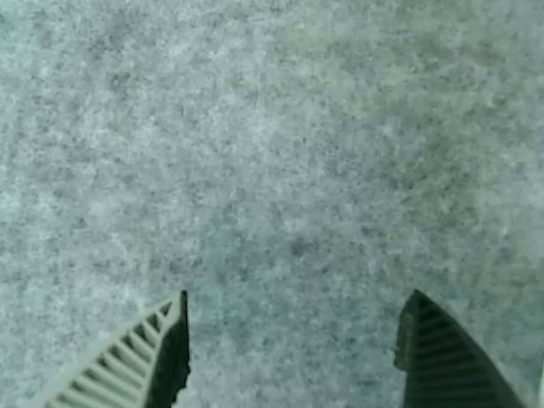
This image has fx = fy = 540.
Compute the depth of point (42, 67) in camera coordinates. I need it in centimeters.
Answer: 12.6 centimeters, roughly.
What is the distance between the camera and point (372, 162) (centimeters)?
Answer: It's about 13.3 centimeters away.
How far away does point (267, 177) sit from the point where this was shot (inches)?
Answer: That's 5.2 inches.
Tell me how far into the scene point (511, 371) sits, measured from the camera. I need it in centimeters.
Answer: Maybe 14.2 centimeters.
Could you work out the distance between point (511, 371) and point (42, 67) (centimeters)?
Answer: Close to 13.8 centimeters.
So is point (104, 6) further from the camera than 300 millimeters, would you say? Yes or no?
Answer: no
